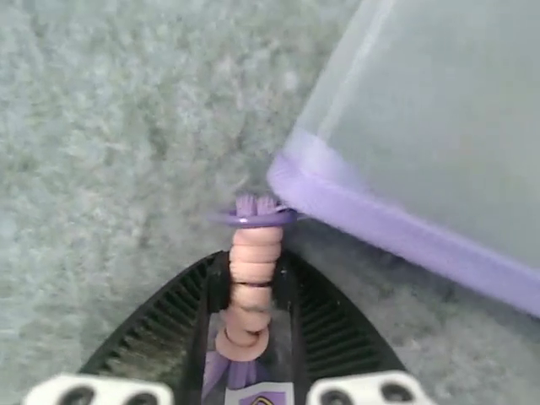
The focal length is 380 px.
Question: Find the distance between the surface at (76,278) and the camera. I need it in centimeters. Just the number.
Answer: 13.4

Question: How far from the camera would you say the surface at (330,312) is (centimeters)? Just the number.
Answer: 9.8

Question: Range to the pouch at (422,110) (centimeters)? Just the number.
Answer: 11.6

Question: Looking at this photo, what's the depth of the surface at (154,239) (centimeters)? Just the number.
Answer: 13.0

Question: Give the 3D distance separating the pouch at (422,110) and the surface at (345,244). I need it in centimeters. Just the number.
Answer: 4.8

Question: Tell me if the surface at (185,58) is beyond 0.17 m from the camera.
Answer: No.

